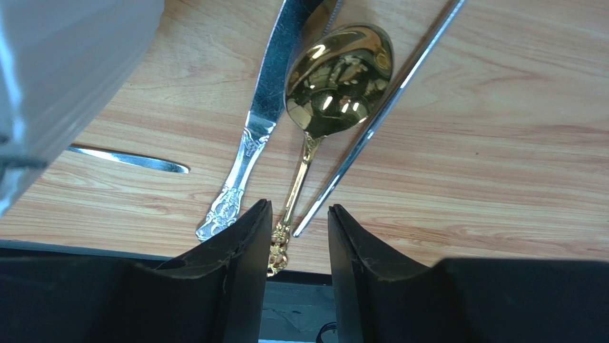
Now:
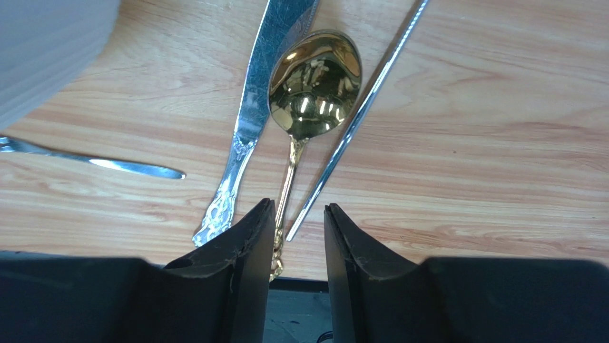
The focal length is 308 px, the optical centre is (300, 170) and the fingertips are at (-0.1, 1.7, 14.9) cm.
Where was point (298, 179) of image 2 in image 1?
[310, 176]
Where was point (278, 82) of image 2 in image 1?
[300, 77]
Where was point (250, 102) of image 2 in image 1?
[264, 95]
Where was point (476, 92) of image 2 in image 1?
[509, 92]
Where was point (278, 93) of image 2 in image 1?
[297, 90]
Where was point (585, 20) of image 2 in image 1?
out of view
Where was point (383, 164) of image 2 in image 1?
[401, 164]
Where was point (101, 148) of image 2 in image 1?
[98, 139]
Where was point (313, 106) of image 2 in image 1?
[336, 105]
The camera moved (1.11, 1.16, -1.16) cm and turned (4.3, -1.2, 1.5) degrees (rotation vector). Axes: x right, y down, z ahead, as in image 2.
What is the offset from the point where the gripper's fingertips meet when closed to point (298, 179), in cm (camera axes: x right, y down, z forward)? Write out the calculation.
In image 1: (310, 176)
Lens distortion: small
With the camera's turn undone = (310, 176) rotated by (-4.3, 1.2, -1.5) degrees = (317, 199)
Parallax in y = 199 − 179 = 20 px
Pixels from centre = 199 − 170 = 29 px
Depth = (focal length × move down − pixels from centre × move ahead) ÷ parallax = (308 × 1.16 − 29 × (-1.16)) ÷ 20 = (357.28 − (-33.64)) ÷ 20 = 390.92 ÷ 20 = 19.5 cm
Right of the camera = (x − centre x) × depth ÷ focal length = (298 − 300) × 19.5 ÷ 308 = -0.1 cm
Down from the camera = (y − centre y) × depth ÷ focal length = (179 − 170) × 19.5 ÷ 308 = 0.6 cm
Offset = (right, down, depth) − fingertips = (-0.1, 0.6, 19.5) − (-0.1, 1.7, 14.9) = (0.0, -1.1, 4.6) cm
Between the fingers? no
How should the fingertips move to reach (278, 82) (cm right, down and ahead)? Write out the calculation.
In image 1: (300, 77)
Lens distortion: small
With the camera's turn undone = (300, 77) rotated by (-4.3, 1.2, -1.5) degrees = (304, 102)
Parallax in x = 304 − 278 = 26 px
Pixels from centre = 304 − 300 = 4 px
Depth = (focal length × move right − pixels from centre × move ahead) ÷ parallax = (308 × 1.11 − 4 × (-1.16)) ÷ 26 = (341.88 − (-4.64)) ÷ 26 = 346.52 ÷ 26 = 13.3 cm
Right of the camera = (x − centre x) × depth ÷ focal length = (278 − 300) × 13.3 ÷ 308 = -1.0 cm
Down from the camera = (y − centre y) × depth ÷ focal length = (82 − 170) × 13.3 ÷ 308 = -3.8 cm
Offset = (right, down, depth) − fingertips = (-1.0, -3.8, 13.3) − (-0.1, 1.7, 14.9) = (-0.9, -5.5, -1.6) cm
Between the fingers? no
